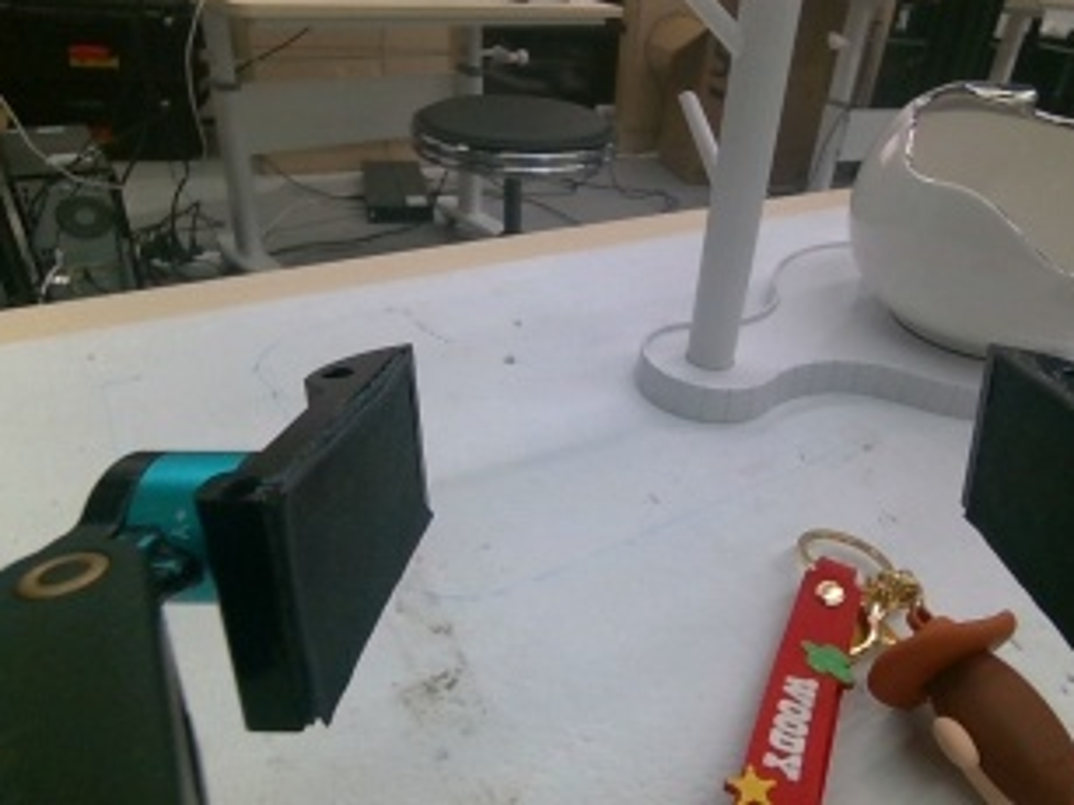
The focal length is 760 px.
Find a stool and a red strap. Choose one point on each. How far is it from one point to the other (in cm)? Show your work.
Stool: pixel (502, 134), depth ~ 108.3 cm
Red strap: pixel (806, 673), depth ~ 19.1 cm
Offset across the image ~ 48.7 cm
Depth offset = 108.3 - 19.1 = 89.2 cm
Straight-line distance = sqrt(offset across the image**2 + depth offset**2) = sqrt(48.7**2 + 89.2**2) = 101.6 cm
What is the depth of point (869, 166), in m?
0.338
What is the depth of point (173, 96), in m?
2.100
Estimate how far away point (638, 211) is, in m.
2.338
